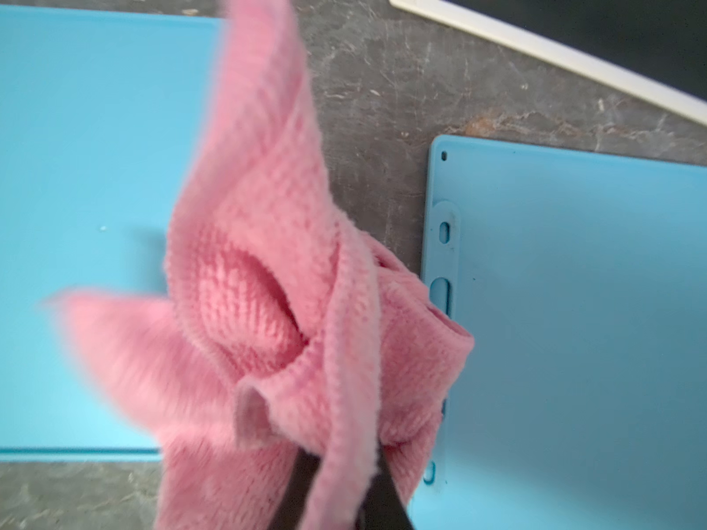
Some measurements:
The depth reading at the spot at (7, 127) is 13.1 centimetres.
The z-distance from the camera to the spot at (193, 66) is 14.1 centimetres.
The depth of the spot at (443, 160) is 15.0 centimetres.
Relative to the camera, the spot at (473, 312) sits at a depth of 14.6 centimetres.
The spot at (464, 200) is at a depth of 14.9 centimetres.
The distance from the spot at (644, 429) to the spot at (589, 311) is 5.8 centimetres.
